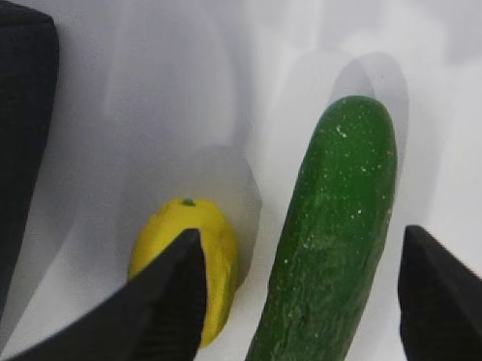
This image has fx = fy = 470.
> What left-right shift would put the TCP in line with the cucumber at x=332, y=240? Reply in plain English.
I'd say 1.4cm to the right.
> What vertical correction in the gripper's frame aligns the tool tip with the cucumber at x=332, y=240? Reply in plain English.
You'd move 3.0cm down.
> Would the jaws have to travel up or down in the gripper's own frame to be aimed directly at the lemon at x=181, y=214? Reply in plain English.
It's down.
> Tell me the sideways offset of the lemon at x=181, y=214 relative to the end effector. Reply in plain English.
5.0cm to the left, approximately.
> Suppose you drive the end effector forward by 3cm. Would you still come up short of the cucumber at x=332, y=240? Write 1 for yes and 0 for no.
1
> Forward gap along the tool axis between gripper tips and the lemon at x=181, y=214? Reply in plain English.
Looks like 8.3cm.
